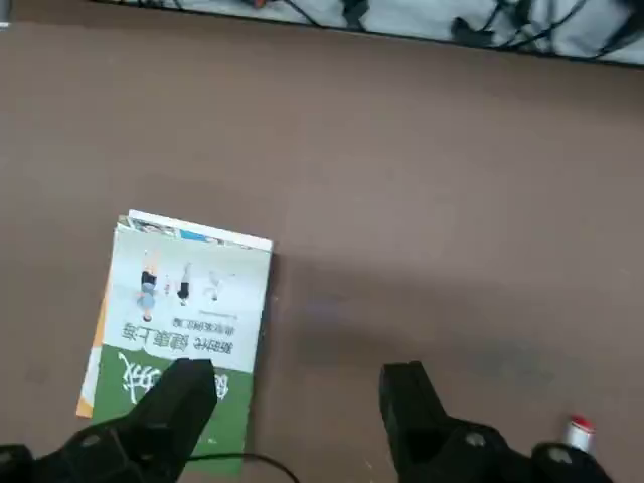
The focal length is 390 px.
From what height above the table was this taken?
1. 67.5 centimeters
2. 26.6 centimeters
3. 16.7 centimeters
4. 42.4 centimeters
4. 42.4 centimeters
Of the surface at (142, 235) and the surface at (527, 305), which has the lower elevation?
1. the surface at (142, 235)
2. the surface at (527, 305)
2. the surface at (527, 305)
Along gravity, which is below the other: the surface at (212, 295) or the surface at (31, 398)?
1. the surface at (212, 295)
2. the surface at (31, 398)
2. the surface at (31, 398)
